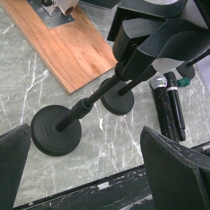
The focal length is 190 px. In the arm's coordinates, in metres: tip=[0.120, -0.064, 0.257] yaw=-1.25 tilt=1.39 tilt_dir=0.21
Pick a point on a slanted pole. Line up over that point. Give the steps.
Slanted pole: at (83, 107)
Going straight down, the gripper lands at: (21, 170)
Gap right in the image: about 0.045 m
Gap up in the image: about 0.073 m
Image right, in the arm's axes = (cos(yaw), sin(yaw)) = (cos(-1.25), sin(-1.25)) = (0.315, -0.949)
Image up, in the arm's axes = (-sin(yaw), cos(yaw)) = (0.949, 0.315)
Move = gap right * image right + gap up * image up = 0.045 * (0.315, -0.949) + 0.073 * (0.949, 0.315) = (0.083, -0.020) m
Goal = tip + move = (0.120, -0.064) + (0.083, -0.020) = (0.203, -0.084) m
Length of the move = sqrt(0.083^2 + (-0.020)^2) = 0.085 m
Lined up already (within 0.02 m)? 0.085 >= 0.02, so no
